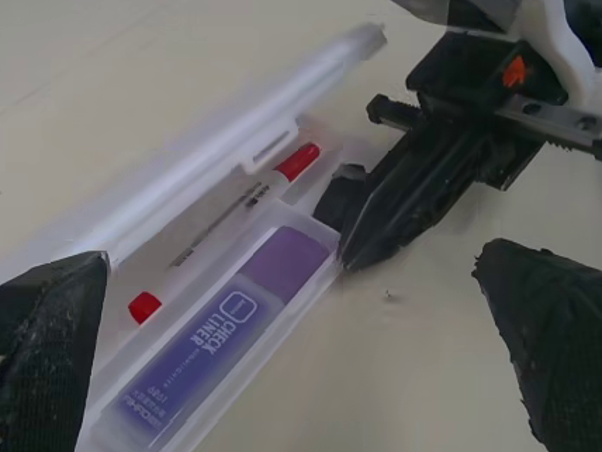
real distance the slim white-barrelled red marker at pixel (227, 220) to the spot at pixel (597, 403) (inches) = 7.8
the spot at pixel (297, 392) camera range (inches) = 8.2
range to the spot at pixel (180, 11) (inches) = 15.7
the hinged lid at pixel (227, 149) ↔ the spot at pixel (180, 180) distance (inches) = 0.9
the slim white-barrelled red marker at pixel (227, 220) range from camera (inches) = 10.1
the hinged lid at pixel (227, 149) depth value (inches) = 7.7
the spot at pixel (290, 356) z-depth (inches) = 8.5
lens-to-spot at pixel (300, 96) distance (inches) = 8.6
